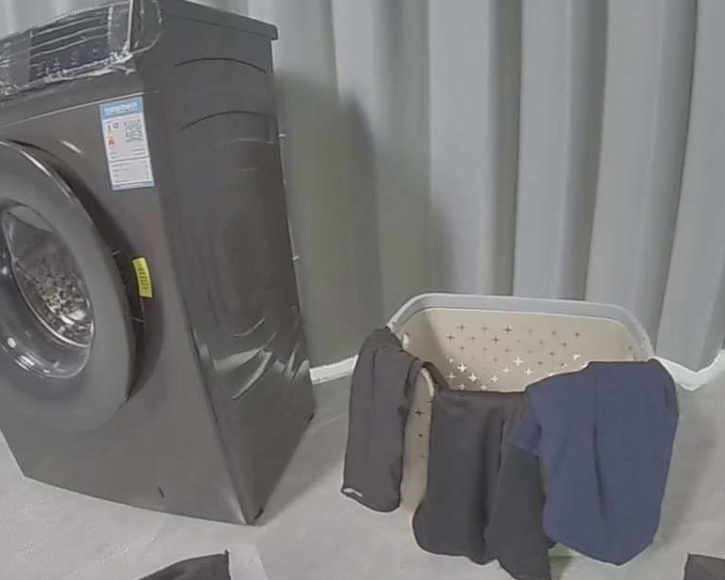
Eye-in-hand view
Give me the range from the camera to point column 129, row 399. 75.4 cm
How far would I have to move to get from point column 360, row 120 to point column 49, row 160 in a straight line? 61.8 cm
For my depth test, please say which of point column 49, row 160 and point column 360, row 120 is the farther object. point column 360, row 120
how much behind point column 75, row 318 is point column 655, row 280 20.6 cm
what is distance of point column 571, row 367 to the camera 79.3 cm
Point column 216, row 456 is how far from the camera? 75.5 cm
